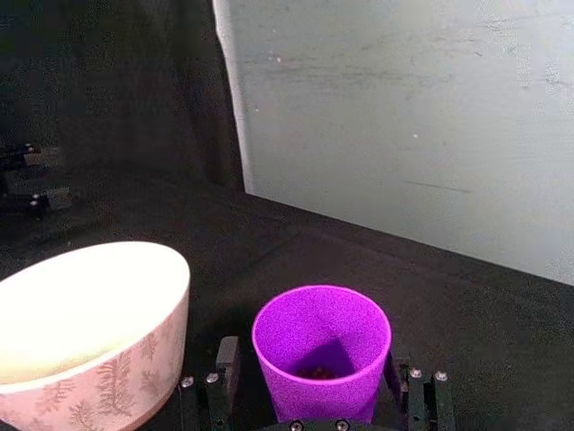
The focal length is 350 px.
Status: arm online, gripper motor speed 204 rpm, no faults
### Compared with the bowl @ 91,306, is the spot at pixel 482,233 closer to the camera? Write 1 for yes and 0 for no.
0

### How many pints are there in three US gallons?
24 pints

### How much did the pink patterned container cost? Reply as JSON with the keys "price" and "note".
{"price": null, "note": "can't tell the price from the photo"}

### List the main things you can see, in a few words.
Purple cup, pink patterned bowl, gripper fingers, black cloth, grey panel

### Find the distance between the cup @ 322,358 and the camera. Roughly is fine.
Approximately 0.17 metres

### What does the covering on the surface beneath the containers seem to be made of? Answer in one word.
Fabric

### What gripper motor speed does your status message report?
204 rpm

